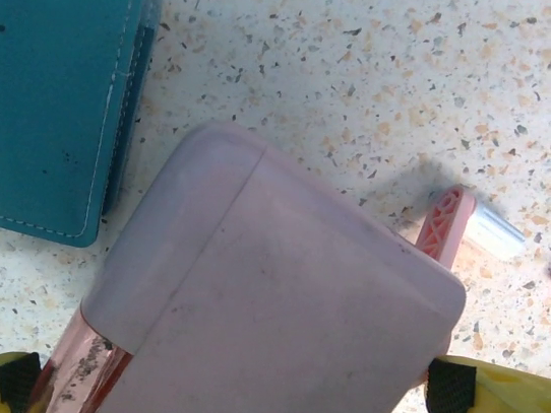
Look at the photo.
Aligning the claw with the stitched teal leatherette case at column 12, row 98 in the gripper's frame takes 5.7 cm left and 5.7 cm up.
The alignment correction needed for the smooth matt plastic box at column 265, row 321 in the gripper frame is 0.7 cm right and 2.2 cm up.
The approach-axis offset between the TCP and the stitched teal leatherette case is 3.8 cm.
